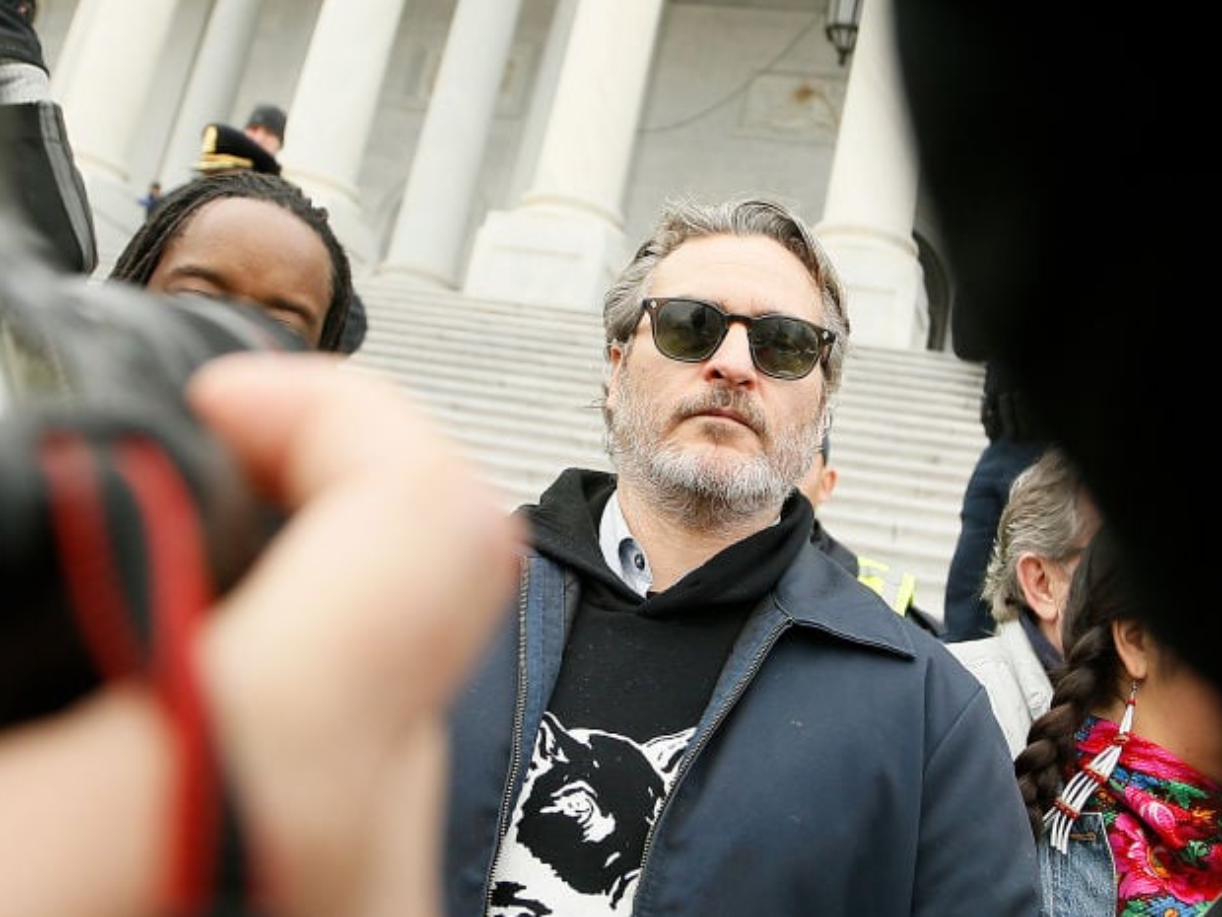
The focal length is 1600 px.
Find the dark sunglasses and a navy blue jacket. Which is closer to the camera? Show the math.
Dark sunglasses: at (712, 324), depth ≈ 131.4 cm
Navy blue jacket: at (803, 829), depth ≈ 100.7 cm
Depths: 100.7 < 131.4
Closer: navy blue jacket
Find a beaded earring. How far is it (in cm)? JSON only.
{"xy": [1088, 779], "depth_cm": 119.5}
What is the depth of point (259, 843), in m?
0.427
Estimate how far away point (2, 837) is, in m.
0.418
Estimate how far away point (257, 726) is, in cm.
43.0
